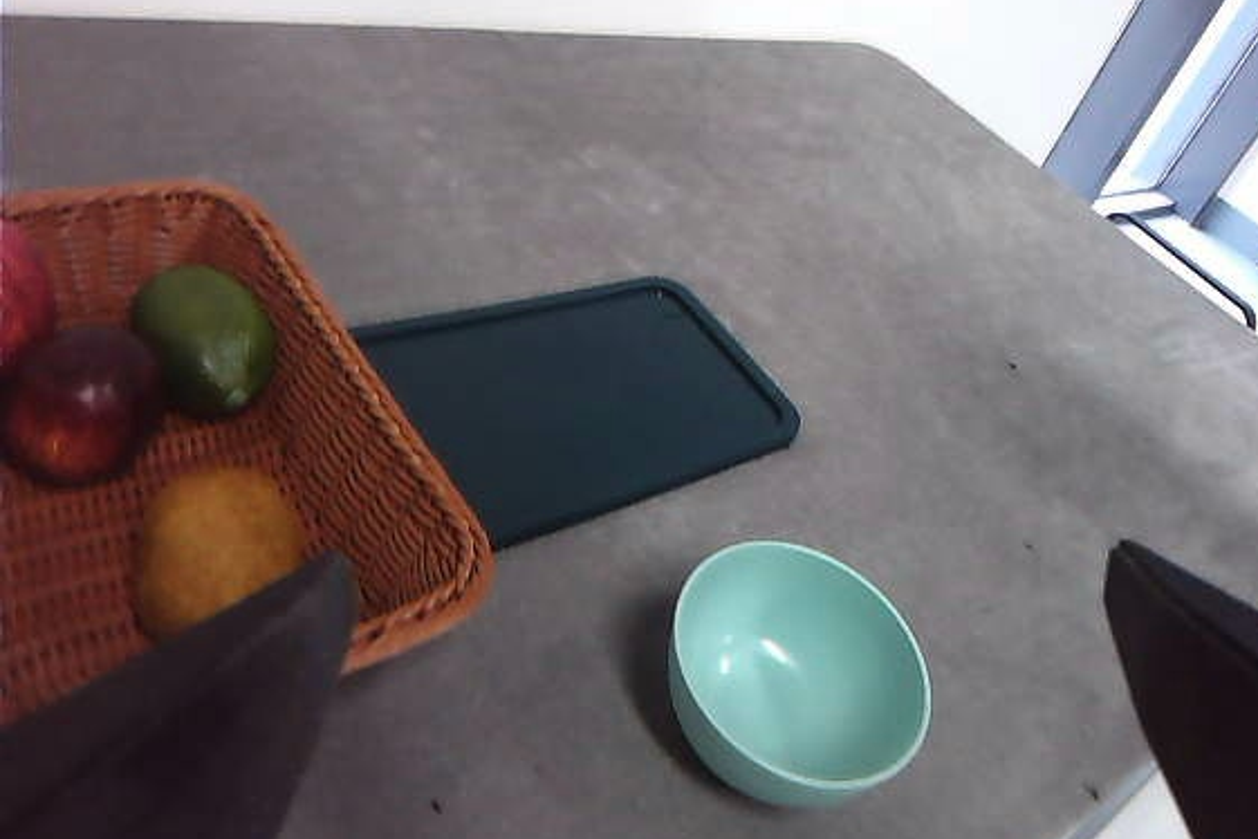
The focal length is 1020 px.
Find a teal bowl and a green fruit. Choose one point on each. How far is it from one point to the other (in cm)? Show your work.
Teal bowl: at (799, 687), depth ≈ 49.4 cm
Green fruit: at (207, 328), depth ≈ 46.1 cm
Difference across the image ≈ 32.0 cm
Depth difference = 49.4 - 46.1 = 3.3 cm
Straight-line distance = sqrt(difference across the image^2 + depth difference^2) = sqrt(32.0^2 + 3.3^2) = 32.2 cm
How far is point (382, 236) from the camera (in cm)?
65.7
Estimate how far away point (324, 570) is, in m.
0.116
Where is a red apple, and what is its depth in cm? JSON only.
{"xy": [86, 391], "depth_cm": 41.0}
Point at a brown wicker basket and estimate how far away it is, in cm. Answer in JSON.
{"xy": [326, 429], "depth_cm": 47.4}
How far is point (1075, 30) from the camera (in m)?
1.640
